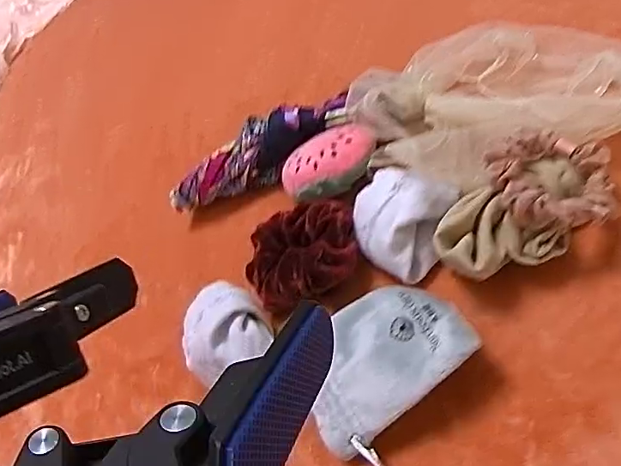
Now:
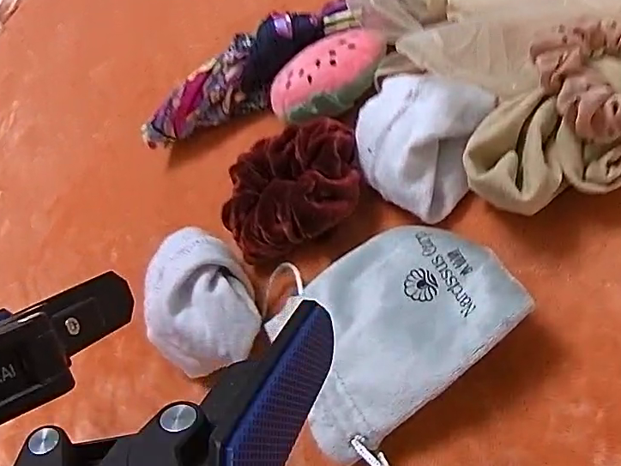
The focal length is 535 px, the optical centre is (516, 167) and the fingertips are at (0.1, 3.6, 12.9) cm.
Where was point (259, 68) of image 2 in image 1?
[271, 152]
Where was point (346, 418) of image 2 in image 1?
[347, 423]
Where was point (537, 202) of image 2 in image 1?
[486, 272]
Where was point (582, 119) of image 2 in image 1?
[518, 213]
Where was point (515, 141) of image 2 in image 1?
[472, 225]
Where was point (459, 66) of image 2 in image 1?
[432, 164]
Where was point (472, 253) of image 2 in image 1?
[440, 306]
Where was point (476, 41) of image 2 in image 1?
[446, 143]
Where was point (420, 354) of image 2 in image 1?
[401, 377]
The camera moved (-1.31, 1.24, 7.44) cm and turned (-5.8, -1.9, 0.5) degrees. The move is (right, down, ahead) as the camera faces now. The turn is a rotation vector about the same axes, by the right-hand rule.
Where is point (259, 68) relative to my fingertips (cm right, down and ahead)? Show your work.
In image 1: (271, 152)
Lens distortion: too large to triangulate
Depth ≈ 28.6 cm
Right of the camera ≈ -15.2 cm
Down from the camera ≈ -5.9 cm
From the fingertips = (right, down, depth) - fingertips = (-15.2, -5.9, 28.6) - (0.1, 3.6, 12.9) = (-15.3, -9.5, 15.7) cm
Would the fingertips close on that exact spot? no
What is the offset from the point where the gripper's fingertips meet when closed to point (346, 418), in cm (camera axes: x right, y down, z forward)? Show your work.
In image 1: (347, 423)
Lens distortion: too large to triangulate
Depth ≈ 16.3 cm
Right of the camera ≈ -5.9 cm
Down from the camera ≈ 8.6 cm
From the fingertips = (right, down, depth) - fingertips = (-5.9, 8.6, 16.3) - (0.1, 3.6, 12.9) = (-6.0, 5.0, 3.4) cm
Would the fingertips close on that exact spot? no
